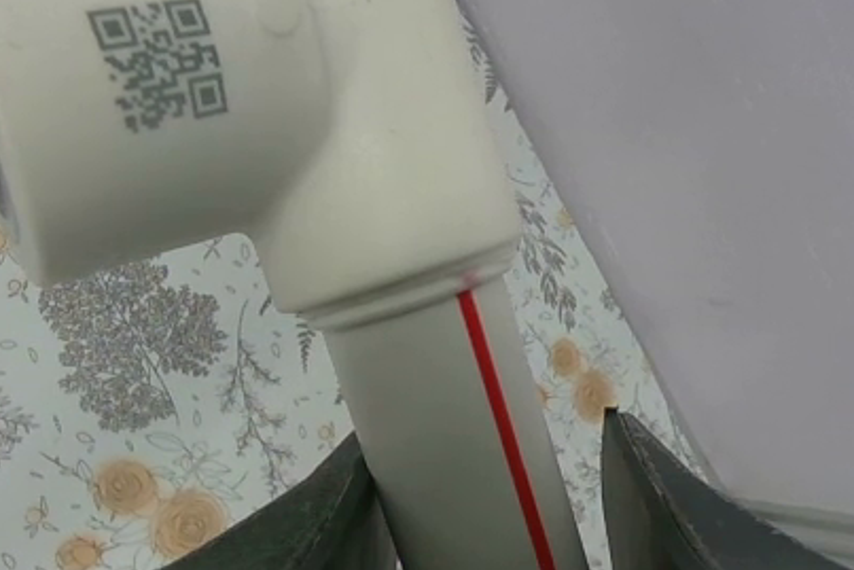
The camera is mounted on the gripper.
The lateral move that lines the hand up with the pipe rail near (477, 460) is 0.3 centimetres left.
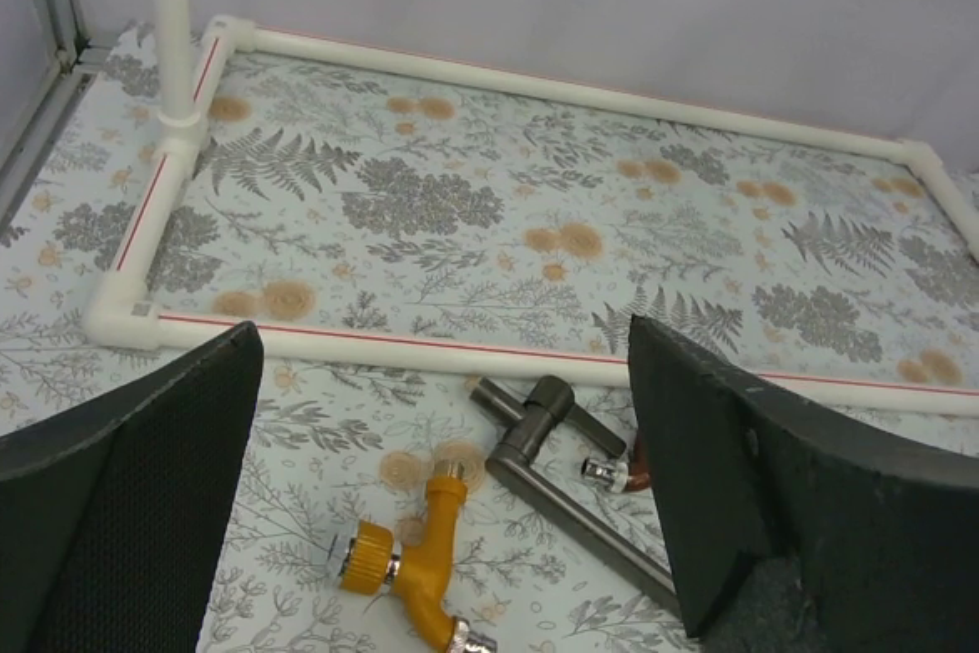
The lateral move that lines the hand up with the yellow faucet near (420, 555) is 1.8 centimetres left.
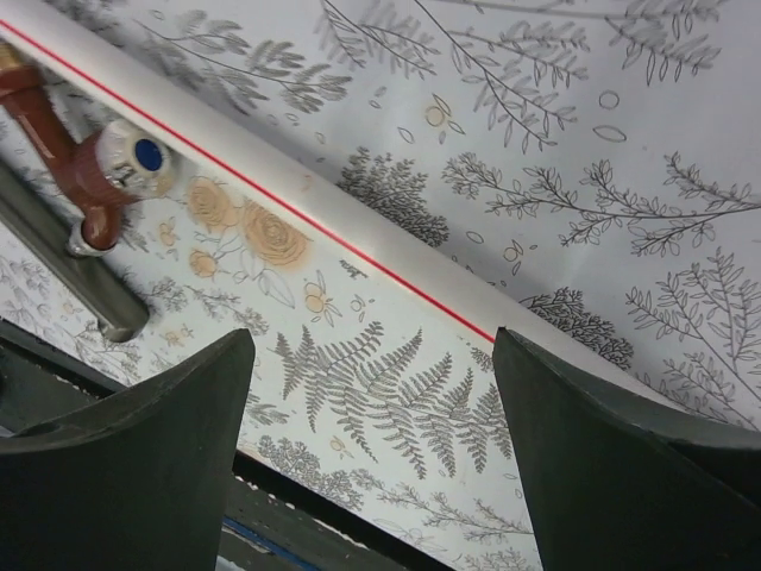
The lateral move that lines the hand up with the base pipe near (357, 244) is 0.6 centimetres left.
